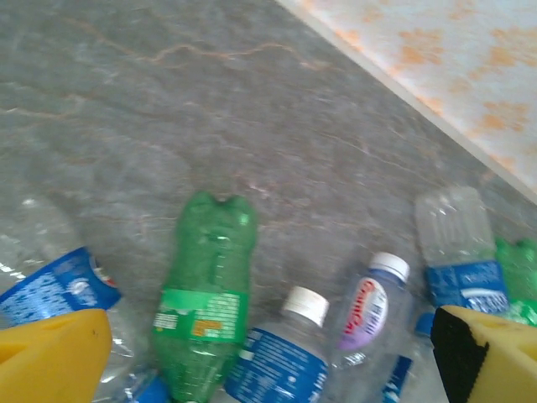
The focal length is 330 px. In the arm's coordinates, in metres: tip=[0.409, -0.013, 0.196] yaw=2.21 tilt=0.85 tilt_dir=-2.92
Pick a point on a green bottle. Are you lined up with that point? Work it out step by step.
Green bottle: pixel (202, 315)
Spot straight below the gripper: (189, 315)
Offset right in the picture ≈ 0.007 m
Offset up in the picture ≈ 0.000 m
Picture right, in the arm's axes = (cos(yaw), sin(yaw)) = (cos(2.21), sin(2.21)) = (-0.597, 0.803)
Picture up, in the arm's axes = (-sin(yaw), cos(yaw)) = (-0.803, -0.597)
Move = offset right · picture right + offset up · picture up = 0.007 · (-0.597, 0.803) + 0.000 · (-0.803, -0.597) = (-0.004, 0.006) m
Target = tip + move = (0.409, -0.013) + (-0.004, 0.006) = (0.405, -0.007) m
Distance to move = √((-0.004)² + 0.006²) = 0.007 m
Lined up (within 0.02 m)? 0.007 < 0.02, so yes
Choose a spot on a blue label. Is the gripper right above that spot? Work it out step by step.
Blue label: pixel (274, 371)
Spot straight below the gripper: (189, 315)
Offset right in the picture ≈ 0.056 m
Offset up in the picture ≈ -0.035 m
Picture right, in the arm's axes = (cos(yaw), sin(yaw)) = (cos(2.21), sin(2.21)) = (-0.597, 0.803)
Picture up, in the arm's axes = (-sin(yaw), cos(yaw)) = (-0.803, -0.597)
Move = offset right · picture right + offset up · picture up = 0.056 · (-0.597, 0.803) + (-0.035) · (-0.803, -0.597) = (-0.005, 0.066) m
Target = tip + move = (0.409, -0.013) + (-0.005, 0.066) = (0.404, 0.053) m
Distance to move = √((-0.005)² + 0.066²) = 0.066 m
Lined up (within 0.02 m)? 0.066 ≥ 0.02, so no
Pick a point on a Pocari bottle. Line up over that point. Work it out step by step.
Pocari bottle: pixel (465, 277)
Spot straight below the gripper: (189, 315)
Offset right in the picture ≈ 0.249 m
Offset up in the picture ≈ 0.027 m
Picture right, in the arm's axes = (cos(yaw), sin(yaw)) = (cos(2.21), sin(2.21)) = (-0.597, 0.803)
Picture up, in the arm's axes = (-sin(yaw), cos(yaw)) = (-0.803, -0.597)
Move = offset right · picture right + offset up · picture up = 0.249 · (-0.597, 0.803) + 0.027 · (-0.803, -0.597) = (-0.170, 0.184) m
Target = tip + move = (0.409, -0.013) + (-0.170, 0.184) = (0.239, 0.171) m
Distance to move = √((-0.170)² + 0.184²) = 0.251 m
Lined up already (within 0.02 m)? 0.251 ≥ 0.02, so no
